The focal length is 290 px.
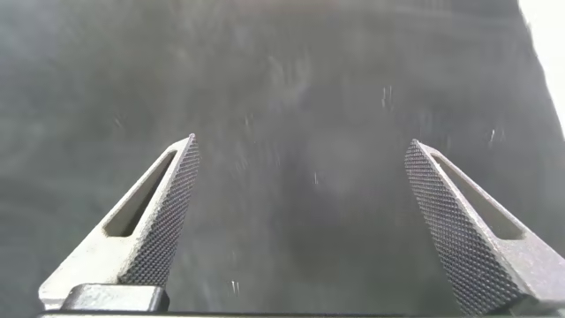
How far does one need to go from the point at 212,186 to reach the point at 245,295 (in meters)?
0.078

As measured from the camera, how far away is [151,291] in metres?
0.067

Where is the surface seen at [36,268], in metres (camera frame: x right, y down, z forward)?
(-0.157, 0.068, 0.183)

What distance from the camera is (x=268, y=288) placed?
18.9 centimetres

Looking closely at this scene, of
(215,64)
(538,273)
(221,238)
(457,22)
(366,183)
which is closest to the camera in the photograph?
(538,273)

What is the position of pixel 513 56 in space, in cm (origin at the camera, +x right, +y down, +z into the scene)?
(23.7, -10.7, 28.9)

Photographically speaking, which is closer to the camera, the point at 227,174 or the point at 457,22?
the point at 227,174

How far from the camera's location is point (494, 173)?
9.18 inches

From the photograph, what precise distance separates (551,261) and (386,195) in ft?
0.474

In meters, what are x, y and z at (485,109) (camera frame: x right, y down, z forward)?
(0.187, -0.047, 0.258)

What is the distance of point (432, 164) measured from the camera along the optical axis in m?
0.111

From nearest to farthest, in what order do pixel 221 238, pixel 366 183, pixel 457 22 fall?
1. pixel 221 238
2. pixel 366 183
3. pixel 457 22

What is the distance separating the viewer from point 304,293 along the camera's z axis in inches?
7.44

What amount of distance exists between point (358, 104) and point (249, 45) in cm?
11.5

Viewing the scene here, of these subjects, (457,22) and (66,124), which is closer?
(66,124)

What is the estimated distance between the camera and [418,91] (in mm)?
261

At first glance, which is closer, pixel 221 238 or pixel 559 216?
pixel 221 238

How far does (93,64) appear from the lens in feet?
0.814

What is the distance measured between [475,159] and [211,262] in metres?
0.225

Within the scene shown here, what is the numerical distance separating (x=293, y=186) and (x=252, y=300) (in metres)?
0.083

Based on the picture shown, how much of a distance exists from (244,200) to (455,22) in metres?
0.293

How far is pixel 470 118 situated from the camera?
0.253 metres

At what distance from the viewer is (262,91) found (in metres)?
0.248
